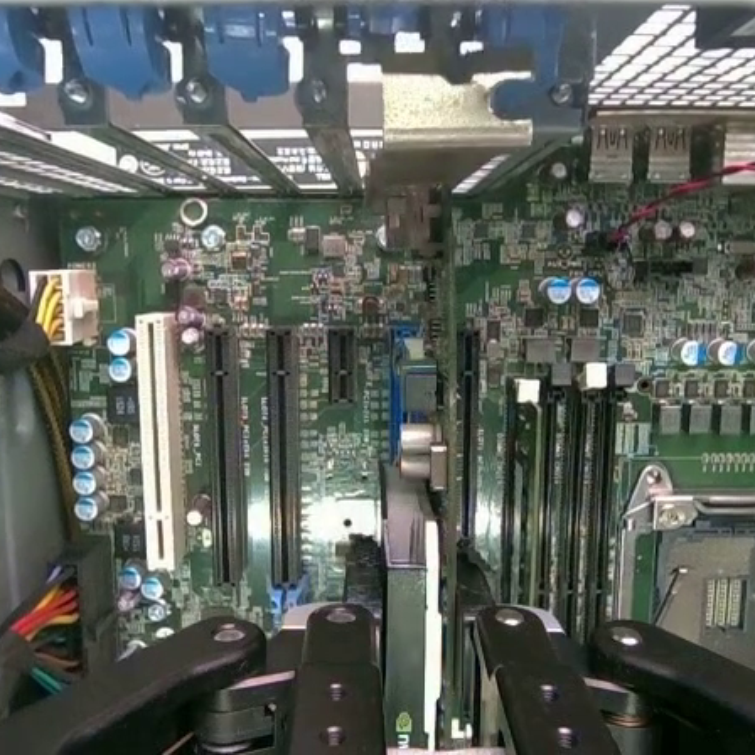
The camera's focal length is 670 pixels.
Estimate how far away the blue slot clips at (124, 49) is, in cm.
9.8
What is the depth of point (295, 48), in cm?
10.7
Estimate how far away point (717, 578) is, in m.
0.235
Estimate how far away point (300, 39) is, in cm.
10.8
